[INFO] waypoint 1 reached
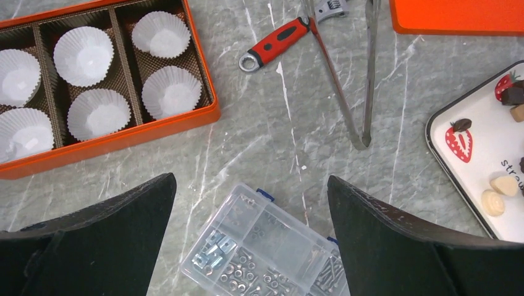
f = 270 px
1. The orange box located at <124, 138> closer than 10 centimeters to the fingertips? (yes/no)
No
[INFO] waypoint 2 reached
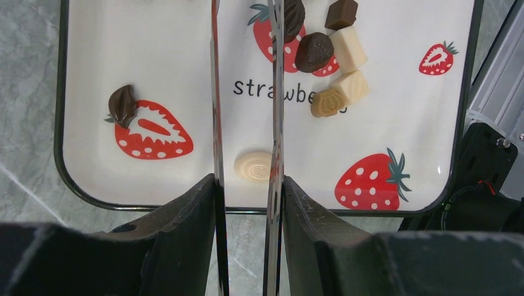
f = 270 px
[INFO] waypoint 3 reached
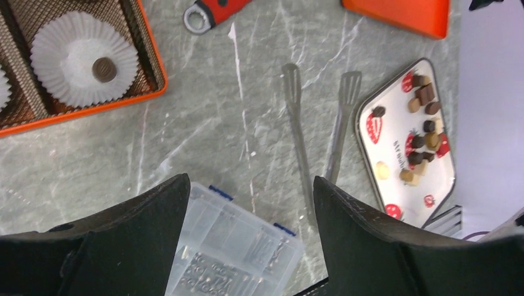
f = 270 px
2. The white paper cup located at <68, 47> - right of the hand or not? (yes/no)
No
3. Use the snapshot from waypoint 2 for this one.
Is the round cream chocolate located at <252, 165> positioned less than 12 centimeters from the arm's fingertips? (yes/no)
Yes
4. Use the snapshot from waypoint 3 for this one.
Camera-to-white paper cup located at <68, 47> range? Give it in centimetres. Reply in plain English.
The z-distance from the camera to the white paper cup located at <68, 47> is 25.4 centimeters.
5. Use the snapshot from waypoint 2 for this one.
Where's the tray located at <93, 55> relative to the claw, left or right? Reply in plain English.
To line up with the tray located at <93, 55>, the gripper must shift left.
